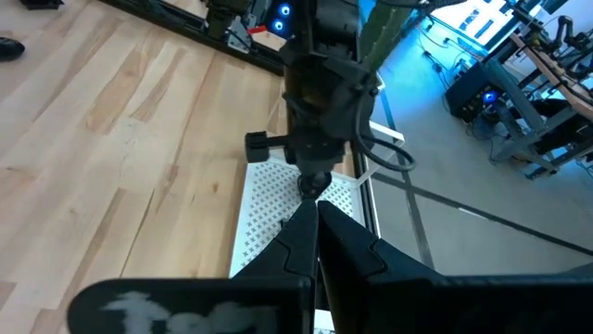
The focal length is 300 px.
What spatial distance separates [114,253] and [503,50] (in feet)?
13.763

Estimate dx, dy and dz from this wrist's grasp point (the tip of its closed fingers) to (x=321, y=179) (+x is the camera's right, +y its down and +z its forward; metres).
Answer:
(0.033, 0.002, 0.379)

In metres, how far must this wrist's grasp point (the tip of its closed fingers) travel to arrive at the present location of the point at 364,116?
0.244

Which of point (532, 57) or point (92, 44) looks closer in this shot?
point (92, 44)

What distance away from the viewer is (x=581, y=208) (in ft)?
11.357

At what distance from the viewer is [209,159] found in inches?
19.79

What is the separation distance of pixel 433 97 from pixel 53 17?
146.04 inches

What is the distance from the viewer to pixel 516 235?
8.248 ft

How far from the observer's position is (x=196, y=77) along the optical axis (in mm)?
610

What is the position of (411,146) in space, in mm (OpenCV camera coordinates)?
(1028, -181, 2628)

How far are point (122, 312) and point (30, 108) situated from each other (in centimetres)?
52.7

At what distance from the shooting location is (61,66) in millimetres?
483

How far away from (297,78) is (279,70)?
0.400 meters

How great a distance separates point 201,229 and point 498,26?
4801mm

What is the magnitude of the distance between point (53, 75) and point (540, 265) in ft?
10.467

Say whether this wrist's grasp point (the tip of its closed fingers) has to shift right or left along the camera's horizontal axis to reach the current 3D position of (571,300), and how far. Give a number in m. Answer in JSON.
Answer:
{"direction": "right", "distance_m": 0.023}

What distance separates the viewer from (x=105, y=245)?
0.359m

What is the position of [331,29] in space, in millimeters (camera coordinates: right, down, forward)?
(42, -153, 336)

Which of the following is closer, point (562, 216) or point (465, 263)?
point (465, 263)

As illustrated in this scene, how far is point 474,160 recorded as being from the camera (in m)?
3.014

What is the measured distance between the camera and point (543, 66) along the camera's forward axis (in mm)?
2722

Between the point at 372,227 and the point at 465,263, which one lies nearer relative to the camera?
the point at 372,227

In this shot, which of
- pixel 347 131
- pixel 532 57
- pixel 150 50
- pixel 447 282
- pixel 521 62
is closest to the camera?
pixel 447 282

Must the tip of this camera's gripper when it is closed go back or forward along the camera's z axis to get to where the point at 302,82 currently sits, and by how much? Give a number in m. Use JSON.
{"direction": "forward", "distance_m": 0.243}

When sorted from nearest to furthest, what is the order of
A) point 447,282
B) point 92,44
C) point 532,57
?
point 447,282 < point 92,44 < point 532,57

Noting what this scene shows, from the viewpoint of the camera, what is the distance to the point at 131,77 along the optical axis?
1.749 ft

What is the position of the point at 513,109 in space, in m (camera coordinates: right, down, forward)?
(2.413, -0.634, 3.277)
